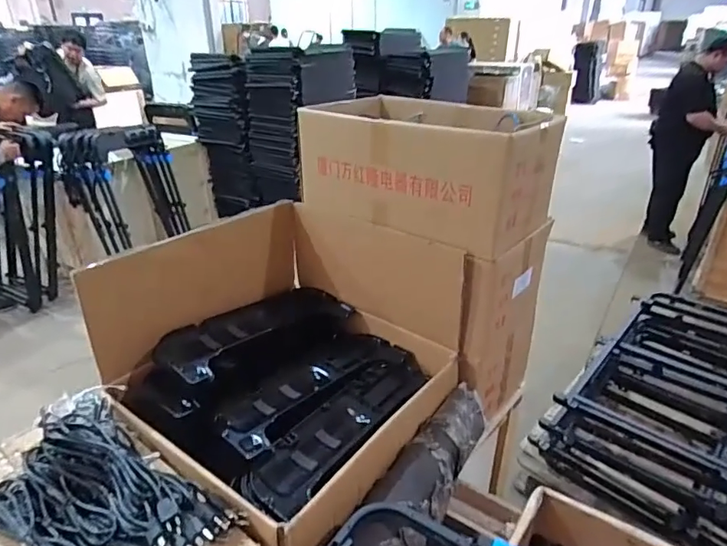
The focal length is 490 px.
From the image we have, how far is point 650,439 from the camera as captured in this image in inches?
64.09

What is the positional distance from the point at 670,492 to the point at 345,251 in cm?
134.8

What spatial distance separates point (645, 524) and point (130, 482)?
1664mm

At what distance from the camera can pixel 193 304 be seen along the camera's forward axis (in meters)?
1.180

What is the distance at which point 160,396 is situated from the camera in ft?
3.278

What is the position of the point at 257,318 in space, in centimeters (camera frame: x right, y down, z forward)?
(-25.6, 11.0, 120.3)

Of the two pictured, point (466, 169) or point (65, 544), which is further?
point (466, 169)

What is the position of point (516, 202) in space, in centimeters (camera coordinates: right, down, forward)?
(32.7, -15.0, 104.7)

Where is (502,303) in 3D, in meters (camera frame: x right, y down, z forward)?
(0.316, 0.068, 1.118)

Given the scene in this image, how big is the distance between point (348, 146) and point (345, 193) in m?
0.113

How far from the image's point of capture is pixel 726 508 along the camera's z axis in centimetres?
150.2

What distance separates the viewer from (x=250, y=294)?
51.20 inches

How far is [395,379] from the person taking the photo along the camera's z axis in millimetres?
1137

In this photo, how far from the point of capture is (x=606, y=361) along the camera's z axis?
2025 millimetres

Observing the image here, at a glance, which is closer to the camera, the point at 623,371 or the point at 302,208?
the point at 302,208

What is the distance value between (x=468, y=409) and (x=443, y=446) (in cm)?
12.3

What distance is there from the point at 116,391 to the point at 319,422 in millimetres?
433

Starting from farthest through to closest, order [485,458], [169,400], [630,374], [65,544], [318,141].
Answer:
[630,374], [485,458], [318,141], [169,400], [65,544]

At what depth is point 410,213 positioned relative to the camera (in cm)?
109.7

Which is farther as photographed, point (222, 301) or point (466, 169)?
point (222, 301)

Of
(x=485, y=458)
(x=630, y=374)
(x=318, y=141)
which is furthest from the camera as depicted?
(x=630, y=374)

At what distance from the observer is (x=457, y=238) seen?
1052mm

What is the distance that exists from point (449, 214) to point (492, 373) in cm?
43.2
